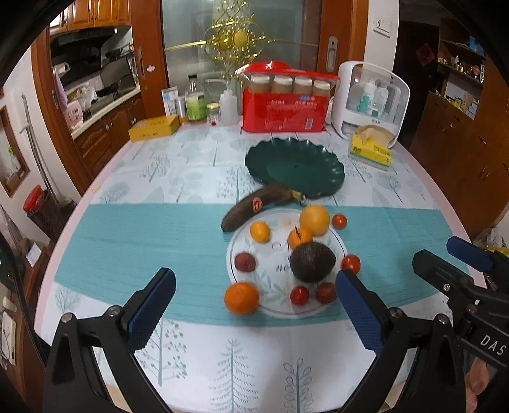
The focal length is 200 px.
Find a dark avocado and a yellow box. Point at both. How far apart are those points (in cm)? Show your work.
Dark avocado: at (311, 261), depth ≈ 24.6 cm
Yellow box: at (159, 126), depth ≈ 57.5 cm
Offset across the image ≈ 54.7 cm
Depth offset = 57.5 - 24.6 = 32.9 cm
Total distance = sqrt(offset across the image^2 + depth offset^2) = sqrt(54.7^2 + 32.9^2) = 63.8 cm
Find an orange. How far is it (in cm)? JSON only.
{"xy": [241, 296], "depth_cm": 23.0}
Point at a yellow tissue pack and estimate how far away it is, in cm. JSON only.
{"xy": [370, 141], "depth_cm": 47.1}
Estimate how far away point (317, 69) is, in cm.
57.8
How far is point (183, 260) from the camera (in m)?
0.300
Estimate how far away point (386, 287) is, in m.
0.262
